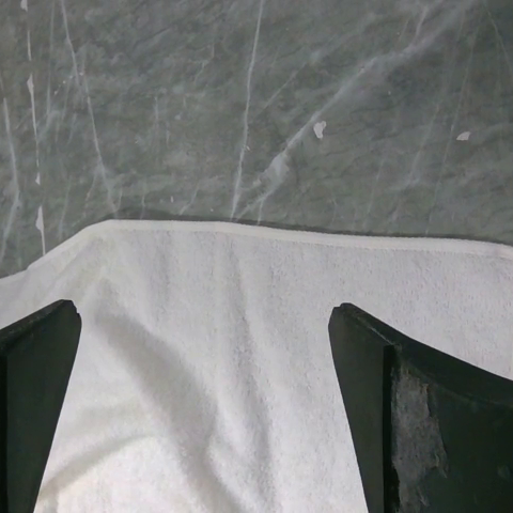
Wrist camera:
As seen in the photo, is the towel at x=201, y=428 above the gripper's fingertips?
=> No.
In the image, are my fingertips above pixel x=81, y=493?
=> Yes.
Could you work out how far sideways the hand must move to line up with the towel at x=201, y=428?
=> 0.8 cm to the left, roughly.
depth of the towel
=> 32.7 cm from the camera.
